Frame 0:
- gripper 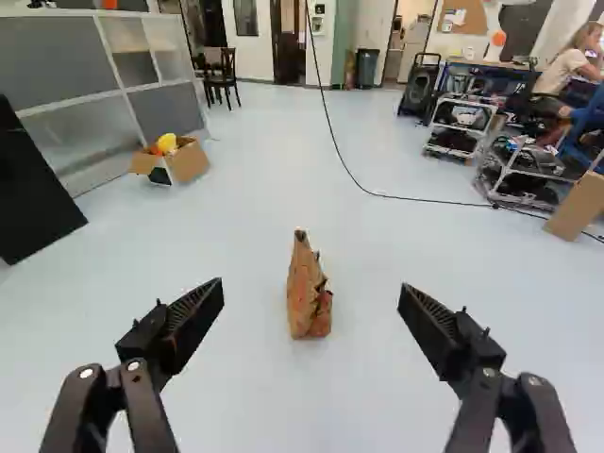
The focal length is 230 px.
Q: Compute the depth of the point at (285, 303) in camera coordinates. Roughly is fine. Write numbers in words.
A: one hundred seventeen centimetres
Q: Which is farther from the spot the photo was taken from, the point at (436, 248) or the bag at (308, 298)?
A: the point at (436, 248)
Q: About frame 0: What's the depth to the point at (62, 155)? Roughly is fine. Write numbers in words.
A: one hundred seventy-five centimetres
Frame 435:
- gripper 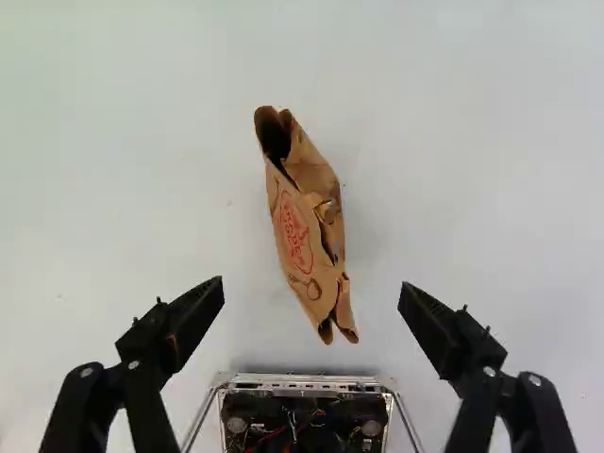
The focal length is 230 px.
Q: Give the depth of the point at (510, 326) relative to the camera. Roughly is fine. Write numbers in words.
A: seventy-two centimetres
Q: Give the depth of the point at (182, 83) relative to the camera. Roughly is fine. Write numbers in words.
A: sixty-two centimetres
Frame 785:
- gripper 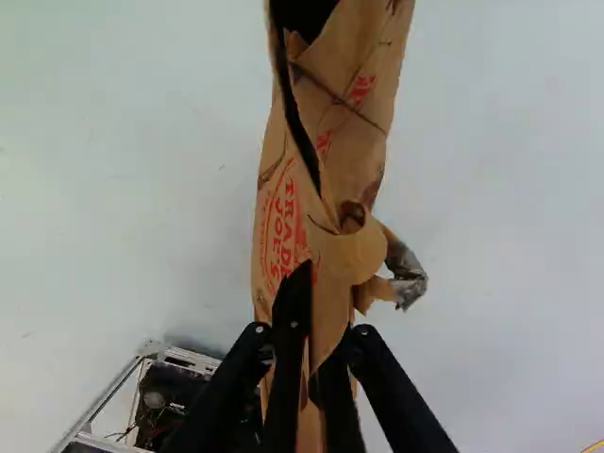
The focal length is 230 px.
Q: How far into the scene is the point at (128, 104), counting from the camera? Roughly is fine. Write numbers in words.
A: fifty-six centimetres
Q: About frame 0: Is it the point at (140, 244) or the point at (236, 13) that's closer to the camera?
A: the point at (140, 244)
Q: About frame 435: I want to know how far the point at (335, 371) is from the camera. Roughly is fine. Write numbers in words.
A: seventy-six centimetres
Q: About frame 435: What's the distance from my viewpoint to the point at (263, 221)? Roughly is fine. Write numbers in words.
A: sixty-eight centimetres
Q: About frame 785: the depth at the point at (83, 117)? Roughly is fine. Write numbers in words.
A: fifty-six centimetres
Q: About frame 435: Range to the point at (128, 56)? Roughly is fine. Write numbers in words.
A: sixty centimetres
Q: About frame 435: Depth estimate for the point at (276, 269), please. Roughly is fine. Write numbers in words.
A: seventy centimetres
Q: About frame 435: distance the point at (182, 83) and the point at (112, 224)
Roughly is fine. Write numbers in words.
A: forty-seven centimetres
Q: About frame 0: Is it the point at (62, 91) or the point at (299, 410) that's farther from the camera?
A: the point at (62, 91)
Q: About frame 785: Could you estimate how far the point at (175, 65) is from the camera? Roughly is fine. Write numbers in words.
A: fifty-five centimetres
